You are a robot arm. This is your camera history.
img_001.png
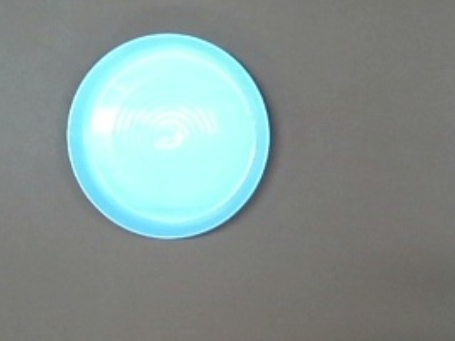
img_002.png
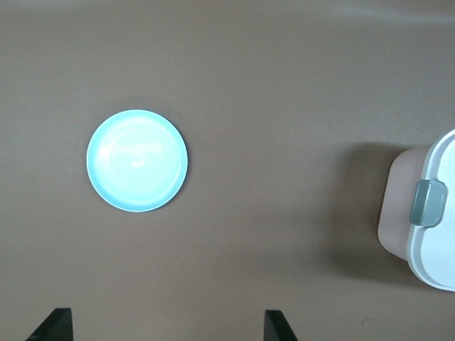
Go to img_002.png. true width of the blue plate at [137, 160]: 188 millimeters
